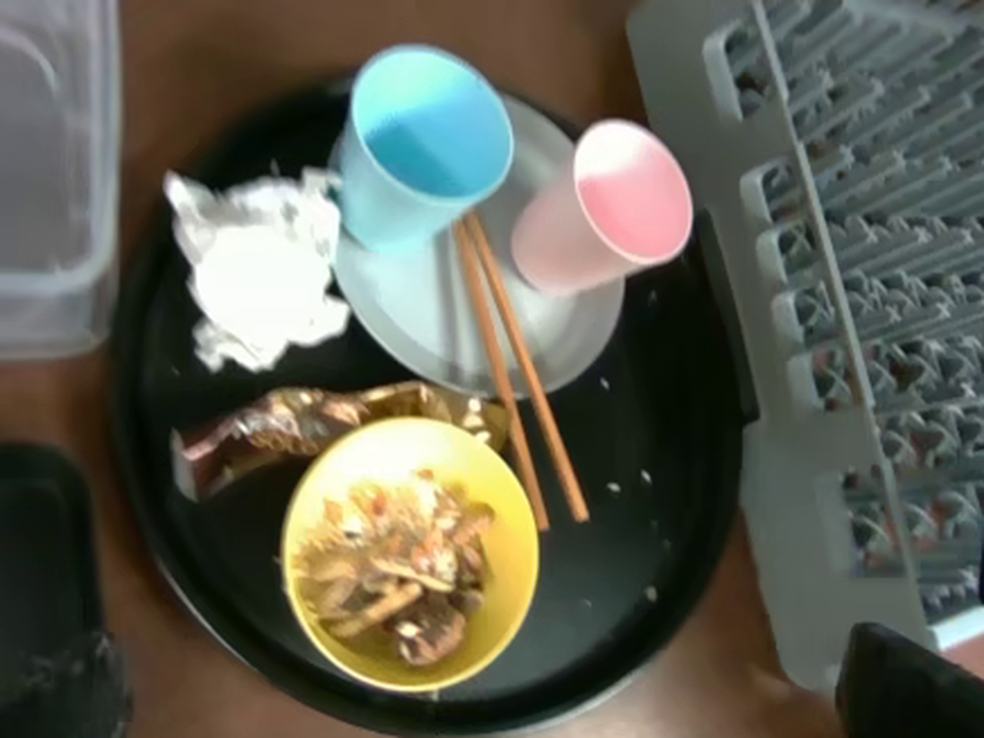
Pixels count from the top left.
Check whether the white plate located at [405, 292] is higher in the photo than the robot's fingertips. yes
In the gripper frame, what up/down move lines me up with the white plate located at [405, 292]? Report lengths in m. down by 0.048 meters
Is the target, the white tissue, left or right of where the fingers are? left
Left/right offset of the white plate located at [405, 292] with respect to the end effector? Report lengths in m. left by 0.046 meters
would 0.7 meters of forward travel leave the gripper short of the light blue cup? no
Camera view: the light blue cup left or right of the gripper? left
